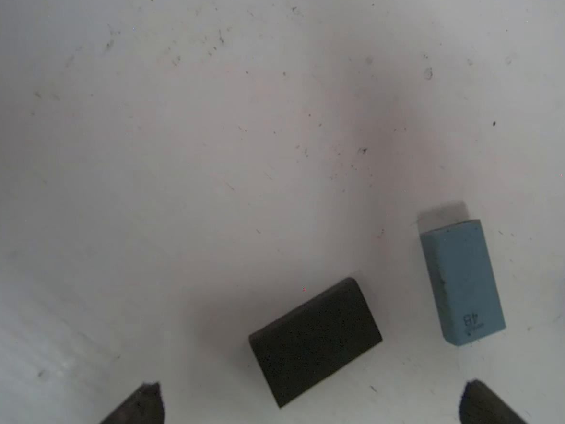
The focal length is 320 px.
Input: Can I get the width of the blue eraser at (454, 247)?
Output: 2.6 cm
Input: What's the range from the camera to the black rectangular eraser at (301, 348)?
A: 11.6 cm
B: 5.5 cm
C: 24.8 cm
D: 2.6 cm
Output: A
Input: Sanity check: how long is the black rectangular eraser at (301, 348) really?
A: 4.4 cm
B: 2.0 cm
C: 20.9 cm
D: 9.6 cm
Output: A
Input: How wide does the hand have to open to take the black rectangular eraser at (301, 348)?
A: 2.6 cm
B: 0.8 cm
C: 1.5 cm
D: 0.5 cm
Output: A
